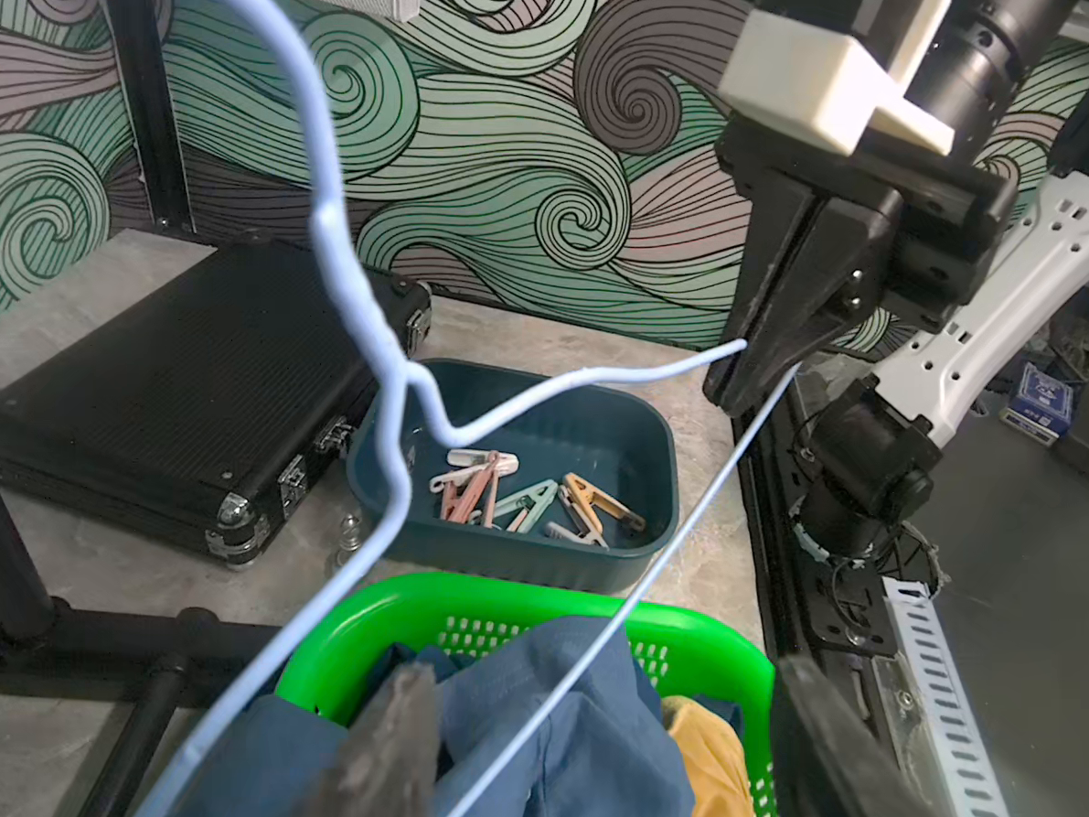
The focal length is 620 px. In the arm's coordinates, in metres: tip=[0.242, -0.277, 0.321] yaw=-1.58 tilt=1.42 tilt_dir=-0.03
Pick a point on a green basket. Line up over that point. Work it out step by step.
Green basket: pixel (456, 612)
Spot straight below the gripper: below the image
Offset right in the image ≈ -0.044 m
Offset up in the image ≈ 0.149 m
Image right, in the arm's axes = (cos(yaw), sin(yaw)) = (cos(-1.58), sin(-1.58)) = (-0.009, -1.000)
Image up, in the arm's axes = (-sin(yaw), cos(yaw)) = (1.000, -0.009)
Move = offset right × image right + offset up × image up = -0.044 × (-0.009, -1.000) + 0.149 × (1.000, -0.009) = (0.149, 0.043) m
Target = tip + move = (0.242, -0.277) + (0.149, 0.043) = (0.391, -0.234) m
Length of the move = √(0.149² + 0.043²) = 0.155 m
Lined up to begin with (within 0.02 m)? 0.155 ≥ 0.02, so no
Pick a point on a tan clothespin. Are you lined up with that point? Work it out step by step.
Tan clothespin: pixel (578, 483)
Spot straight below the gripper: below the image
Offset right in the image ≈ 0.029 m
Offset up in the image ≈ 0.313 m
Image right, in the arm's axes = (cos(yaw), sin(yaw)) = (cos(-1.58), sin(-1.58)) = (-0.009, -1.000)
Image up, in the arm's axes = (-sin(yaw), cos(yaw)) = (1.000, -0.009)
Move = offset right × image right + offset up × image up = 0.029 × (-0.009, -1.000) + 0.313 × (1.000, -0.009) = (0.313, -0.032) m
Target = tip + move = (0.242, -0.277) + (0.313, -0.032) = (0.555, -0.309) m
Length of the move = √(0.313² + (-0.032)²) = 0.315 m
Lined up (within 0.02 m)? 0.315 ≥ 0.02, so no
